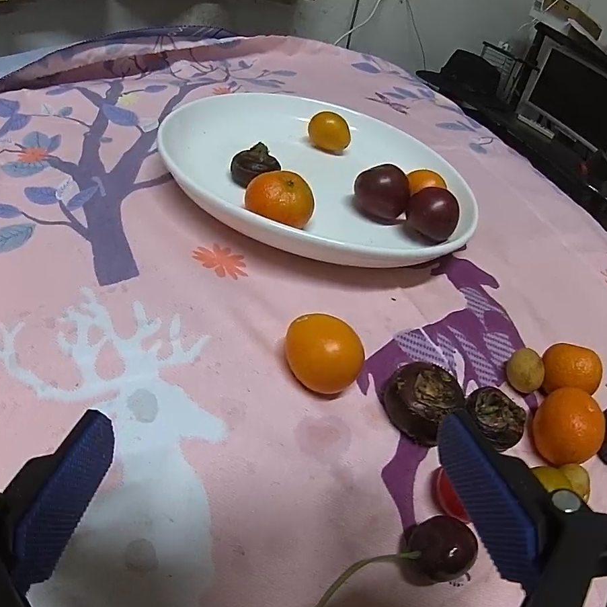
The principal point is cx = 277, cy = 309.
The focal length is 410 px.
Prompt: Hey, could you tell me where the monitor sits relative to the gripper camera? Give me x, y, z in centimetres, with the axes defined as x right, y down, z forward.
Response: [111.5, -74.7, 104.4]

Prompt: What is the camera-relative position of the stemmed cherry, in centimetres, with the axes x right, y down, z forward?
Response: [6.2, 9.2, 12.3]

